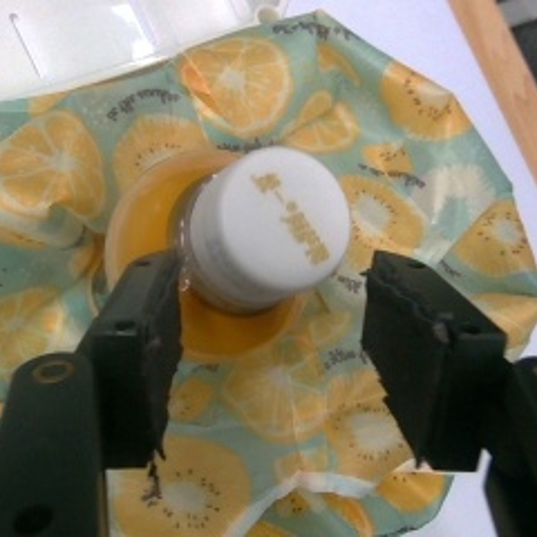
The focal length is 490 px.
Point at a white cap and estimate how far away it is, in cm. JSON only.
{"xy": [285, 224], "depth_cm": 9.3}
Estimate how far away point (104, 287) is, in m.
0.217
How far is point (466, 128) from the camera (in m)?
0.212
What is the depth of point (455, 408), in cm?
7.7
